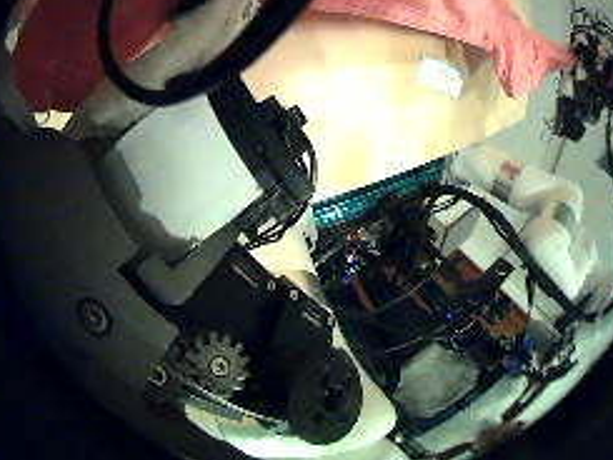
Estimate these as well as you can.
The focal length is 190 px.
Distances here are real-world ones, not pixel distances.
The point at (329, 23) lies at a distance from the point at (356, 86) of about 2.9 in.
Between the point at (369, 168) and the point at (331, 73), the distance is 5.5 in.
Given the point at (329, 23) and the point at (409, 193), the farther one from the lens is the point at (409, 193).
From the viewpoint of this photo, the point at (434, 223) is 41.6 in away.
